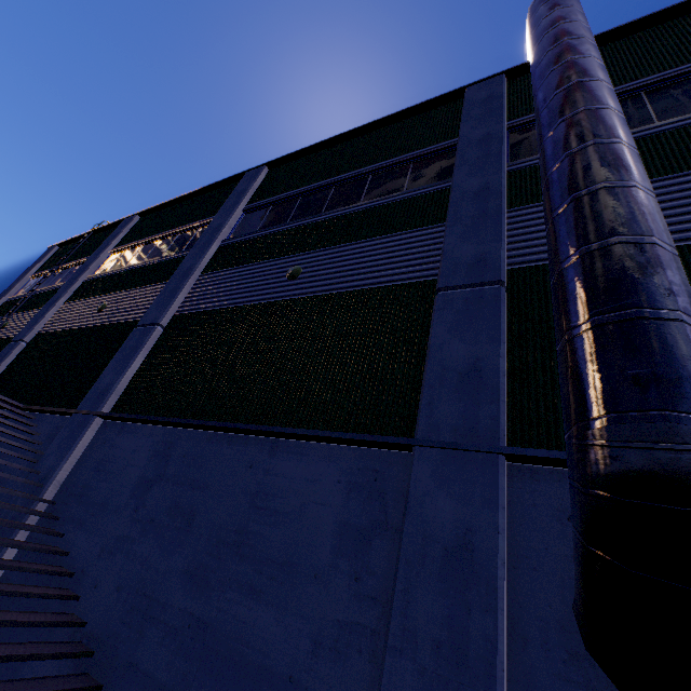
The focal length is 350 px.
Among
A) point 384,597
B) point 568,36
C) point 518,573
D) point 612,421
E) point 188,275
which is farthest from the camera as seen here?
point 188,275

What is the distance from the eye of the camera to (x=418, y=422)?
4230mm

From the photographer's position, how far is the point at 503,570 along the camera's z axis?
10.1ft

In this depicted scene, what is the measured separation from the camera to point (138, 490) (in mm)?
5840

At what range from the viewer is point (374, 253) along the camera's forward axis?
276 inches

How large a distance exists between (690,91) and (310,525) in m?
9.56

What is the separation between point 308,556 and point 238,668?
4.10ft

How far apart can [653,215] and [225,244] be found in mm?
9921

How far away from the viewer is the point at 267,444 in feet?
17.3

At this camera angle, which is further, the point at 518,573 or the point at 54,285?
the point at 54,285

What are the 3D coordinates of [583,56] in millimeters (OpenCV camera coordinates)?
(3537, -4291, 5133)

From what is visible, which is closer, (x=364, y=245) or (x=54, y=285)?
(x=364, y=245)

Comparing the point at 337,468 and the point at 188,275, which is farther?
the point at 188,275

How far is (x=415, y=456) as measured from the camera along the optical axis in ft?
13.1

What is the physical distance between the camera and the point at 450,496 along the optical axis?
11.8ft

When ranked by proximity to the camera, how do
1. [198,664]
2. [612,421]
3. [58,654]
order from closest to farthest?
[612,421] → [198,664] → [58,654]

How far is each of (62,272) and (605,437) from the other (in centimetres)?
2226

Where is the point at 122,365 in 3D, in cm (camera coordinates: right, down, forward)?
(-531, 48, 823)

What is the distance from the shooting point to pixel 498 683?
2678 mm

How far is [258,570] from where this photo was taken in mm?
4188

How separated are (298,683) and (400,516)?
1819 millimetres

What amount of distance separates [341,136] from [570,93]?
7970 mm

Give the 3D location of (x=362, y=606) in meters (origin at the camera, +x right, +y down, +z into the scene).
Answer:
(0.17, 2.66, 3.53)
